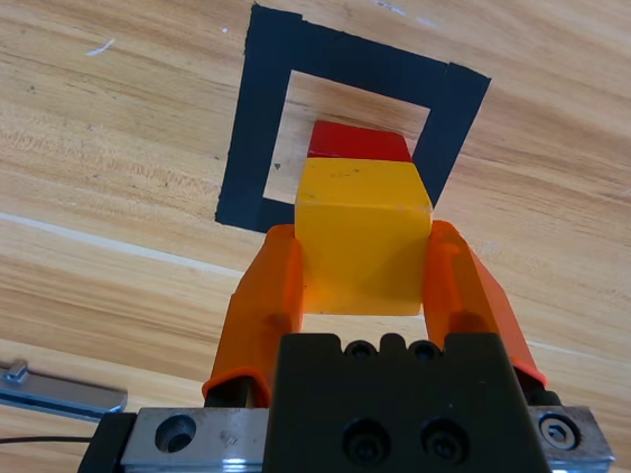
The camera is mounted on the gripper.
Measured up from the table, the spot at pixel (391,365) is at 5.4 inches.
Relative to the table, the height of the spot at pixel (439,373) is 5.5 inches.
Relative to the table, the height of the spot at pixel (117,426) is 5.6 inches.
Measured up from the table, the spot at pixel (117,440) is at 5.7 inches.
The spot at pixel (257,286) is 4.1 inches above the table.
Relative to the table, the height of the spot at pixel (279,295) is 4.2 inches.
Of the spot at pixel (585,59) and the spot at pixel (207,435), the spot at pixel (207,435) is higher.
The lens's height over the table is 7.6 inches.
